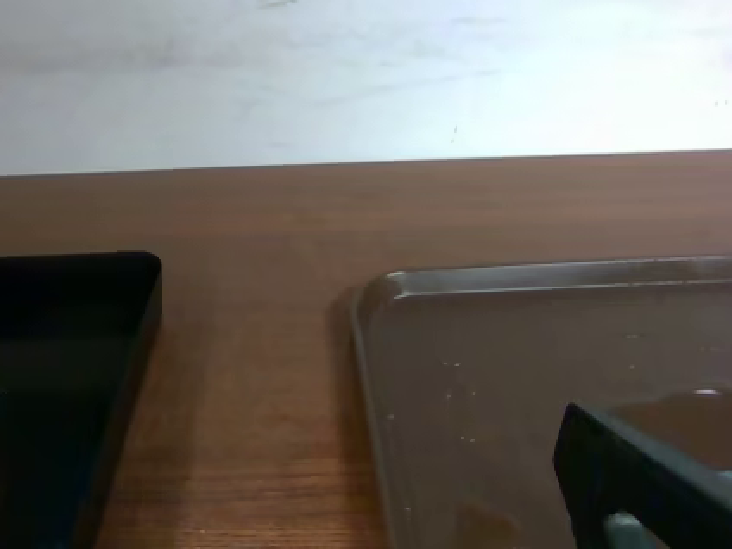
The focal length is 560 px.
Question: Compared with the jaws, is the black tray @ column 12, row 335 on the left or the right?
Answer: left

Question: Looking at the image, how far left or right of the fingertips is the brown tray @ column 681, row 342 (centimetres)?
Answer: 25.1 right

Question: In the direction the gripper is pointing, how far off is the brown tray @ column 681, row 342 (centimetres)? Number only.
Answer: 21.7

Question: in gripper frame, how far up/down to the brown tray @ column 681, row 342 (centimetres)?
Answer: 14.1 down

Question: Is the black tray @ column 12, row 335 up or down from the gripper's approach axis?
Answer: down

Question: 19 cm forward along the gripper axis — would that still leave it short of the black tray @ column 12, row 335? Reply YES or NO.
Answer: YES

